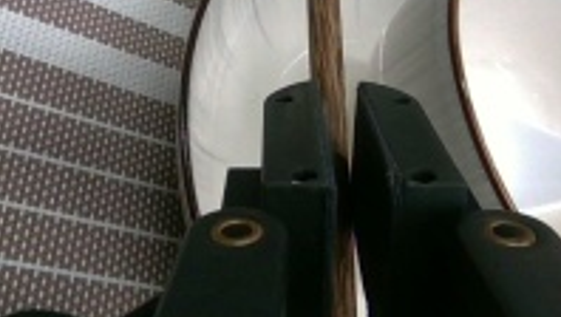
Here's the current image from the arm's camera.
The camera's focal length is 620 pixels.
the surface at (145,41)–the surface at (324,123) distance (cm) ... 9.3
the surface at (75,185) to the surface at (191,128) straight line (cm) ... 3.4
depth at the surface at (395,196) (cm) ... 7.9
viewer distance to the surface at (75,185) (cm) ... 14.8
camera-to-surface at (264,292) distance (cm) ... 6.4
